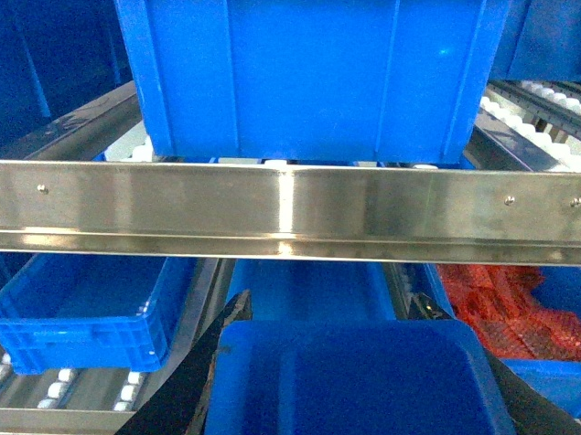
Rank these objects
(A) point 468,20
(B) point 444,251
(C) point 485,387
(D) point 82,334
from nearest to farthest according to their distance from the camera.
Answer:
1. (C) point 485,387
2. (A) point 468,20
3. (B) point 444,251
4. (D) point 82,334

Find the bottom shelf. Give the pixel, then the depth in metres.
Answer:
(61, 391), 0.730 metres

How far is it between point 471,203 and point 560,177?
0.229ft

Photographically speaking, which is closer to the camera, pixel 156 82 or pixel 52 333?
pixel 156 82

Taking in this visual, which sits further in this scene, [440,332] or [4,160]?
[4,160]

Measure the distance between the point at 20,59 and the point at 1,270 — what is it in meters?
0.512

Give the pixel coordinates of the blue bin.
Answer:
(312, 287)

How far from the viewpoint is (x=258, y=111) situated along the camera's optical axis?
0.343 m

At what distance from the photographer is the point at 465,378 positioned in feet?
0.200

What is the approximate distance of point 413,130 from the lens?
1.139ft

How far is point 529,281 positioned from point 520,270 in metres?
0.034

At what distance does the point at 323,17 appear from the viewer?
29.6 cm

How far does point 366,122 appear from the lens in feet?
1.127

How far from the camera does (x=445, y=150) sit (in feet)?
1.159

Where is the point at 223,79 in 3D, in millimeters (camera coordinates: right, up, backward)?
(-58, 121, -328)

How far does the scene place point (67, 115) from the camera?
1.477 ft

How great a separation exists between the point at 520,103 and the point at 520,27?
14.2cm

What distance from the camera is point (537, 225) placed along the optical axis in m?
0.319

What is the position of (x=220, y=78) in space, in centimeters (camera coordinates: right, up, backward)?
(-6.1, 12.2, -32.8)
